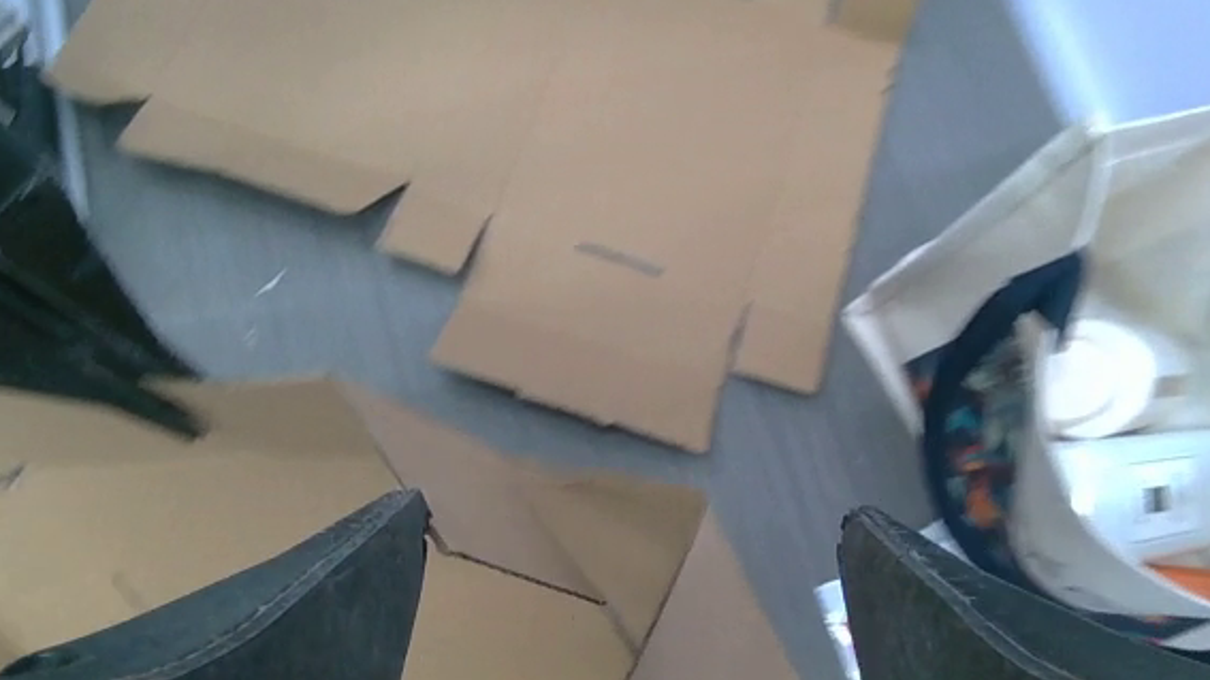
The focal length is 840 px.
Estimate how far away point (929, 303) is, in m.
0.494
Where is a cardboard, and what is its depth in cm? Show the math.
Location: (639, 111)
Opposite edges: (87, 9), (858, 200)
Size in the image = √((858 - 87)² + (200 - 9)²) = 794 px
Real size ≈ 54.0 cm
Depth = focal length · real size / size in the image = 840 · 54.0 / 794 = 57.1 cm
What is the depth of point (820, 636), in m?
0.506
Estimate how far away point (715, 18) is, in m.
0.630
